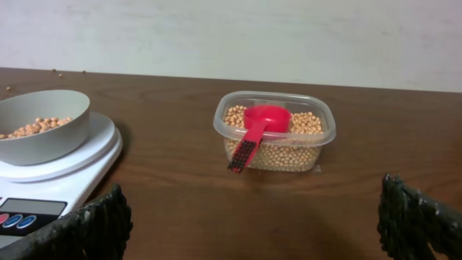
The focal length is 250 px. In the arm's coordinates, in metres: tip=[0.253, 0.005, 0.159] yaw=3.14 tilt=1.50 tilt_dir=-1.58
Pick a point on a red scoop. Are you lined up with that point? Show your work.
Red scoop: at (266, 118)
Going straight down, the gripper lands: below the image
Gap right in the image ≈ 0.029 m
Gap up in the image ≈ 0.237 m
Image right, in the arm's axes = (cos(yaw), sin(yaw)) = (cos(3.14), sin(3.14)) = (-1.000, 0.002)
Image up, in the arm's axes = (-sin(yaw), cos(yaw)) = (-0.002, -1.000)
Move = gap right × image right + gap up × image up = 0.029 × (-1.000, 0.002) + 0.237 × (-0.002, -1.000) = (-0.029, -0.237) m
Goal = tip + move = (0.253, 0.005) + (-0.029, -0.237) = (0.224, -0.232) m
Distance to move = √((-0.029)² + (-0.237)²) = 0.239 m
Lined up (within 0.02 m)? 0.239 ≥ 0.02, so no
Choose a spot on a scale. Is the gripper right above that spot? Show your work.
Scale: at (45, 189)
Going straight down, the gripper lands: below the image
Gap right in the image ≈ -0.220 m
Gap up in the image ≈ 0.141 m
Image right, in the arm's axes = (cos(yaw), sin(yaw)) = (cos(3.14), sin(3.14)) = (-1.000, 0.002)
Image up, in the arm's axes = (-sin(yaw), cos(yaw)) = (-0.002, -1.000)
Move = gap right × image right + gap up × image up = -0.220 × (-1.000, 0.002) + 0.141 × (-0.002, -1.000) = (0.220, -0.141) m
Goal = tip + move = (0.253, 0.005) + (0.220, -0.141) = (0.473, -0.136) m
Distance to move = √(0.220² + (-0.141)²) = 0.261 m
Lined up (within 0.02 m)? 0.261 ≥ 0.02, so no
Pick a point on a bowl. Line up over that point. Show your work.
Bowl: at (32, 149)
Going straight down, the gripper lands: below the image
Gap right in the image ≈ -0.227 m
Gap up in the image ≈ 0.152 m
Image right, in the arm's axes = (cos(yaw), sin(yaw)) = (cos(3.14), sin(3.14)) = (-1.000, 0.002)
Image up, in the arm's axes = (-sin(yaw), cos(yaw)) = (-0.002, -1.000)
Move = gap right × image right + gap up × image up = -0.227 × (-1.000, 0.002) + 0.152 × (-0.002, -1.000) = (0.227, -0.152) m
Goal = tip + move = (0.253, 0.005) + (0.227, -0.152) = (0.480, -0.147) m
Distance to move = √(0.227² + (-0.152)²) = 0.273 m
Lined up already (within 0.02 m)? 0.273 ≥ 0.02, so no
